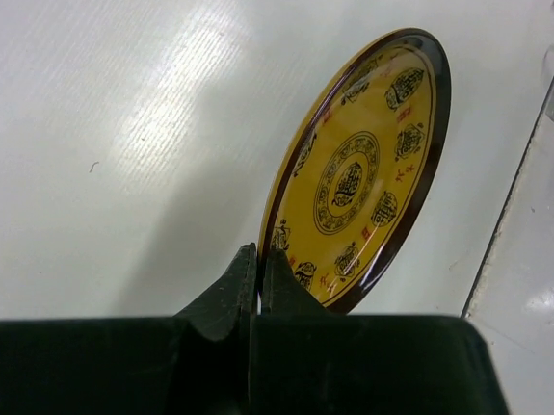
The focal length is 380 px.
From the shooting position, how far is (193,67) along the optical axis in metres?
0.312

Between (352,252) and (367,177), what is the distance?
45 millimetres

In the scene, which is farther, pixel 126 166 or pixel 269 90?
pixel 269 90

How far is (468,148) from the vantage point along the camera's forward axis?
0.439 meters

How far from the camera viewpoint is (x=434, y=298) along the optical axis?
0.422 meters

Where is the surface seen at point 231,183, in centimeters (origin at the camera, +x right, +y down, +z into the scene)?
(-3.9, -2.1, 32.6)

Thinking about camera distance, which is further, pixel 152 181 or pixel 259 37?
pixel 259 37

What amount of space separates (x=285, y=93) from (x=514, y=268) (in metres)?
0.366

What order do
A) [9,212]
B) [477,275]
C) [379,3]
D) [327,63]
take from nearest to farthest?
[9,212]
[327,63]
[379,3]
[477,275]

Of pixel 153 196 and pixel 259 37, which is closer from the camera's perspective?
pixel 153 196

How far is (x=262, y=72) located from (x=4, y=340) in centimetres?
33.0

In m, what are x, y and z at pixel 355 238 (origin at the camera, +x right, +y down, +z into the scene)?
(0.045, 0.018, 0.218)

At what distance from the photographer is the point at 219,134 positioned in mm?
321

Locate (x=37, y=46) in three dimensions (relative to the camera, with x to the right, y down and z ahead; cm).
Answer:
(-17.0, -11.4, 26.9)

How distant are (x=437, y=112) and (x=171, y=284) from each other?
0.233 meters

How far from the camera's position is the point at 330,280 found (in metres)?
0.213

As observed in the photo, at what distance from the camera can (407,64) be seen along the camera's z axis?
6.88 inches

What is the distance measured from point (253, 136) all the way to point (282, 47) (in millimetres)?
87

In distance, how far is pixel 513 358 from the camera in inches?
18.44

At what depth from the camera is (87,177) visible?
28.3cm

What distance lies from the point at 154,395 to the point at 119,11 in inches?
12.82

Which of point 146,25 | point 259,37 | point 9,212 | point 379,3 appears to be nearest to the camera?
point 9,212

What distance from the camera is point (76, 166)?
28.0 cm
